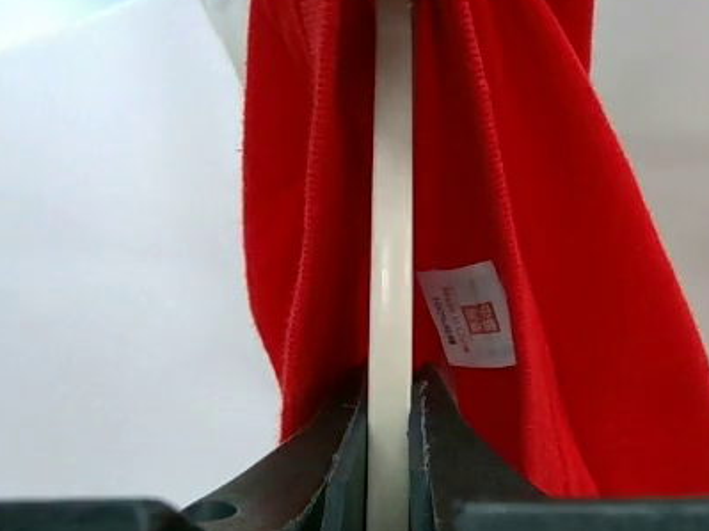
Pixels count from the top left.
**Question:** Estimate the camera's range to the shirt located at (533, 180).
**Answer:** 14.6 cm.

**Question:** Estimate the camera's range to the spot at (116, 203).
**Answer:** 69.1 cm.

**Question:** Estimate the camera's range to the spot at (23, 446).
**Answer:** 63.9 cm.

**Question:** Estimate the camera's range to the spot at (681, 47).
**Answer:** 49.2 cm.

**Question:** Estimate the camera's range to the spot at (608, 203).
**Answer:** 14.6 cm.

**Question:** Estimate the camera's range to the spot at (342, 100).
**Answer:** 12.0 cm.

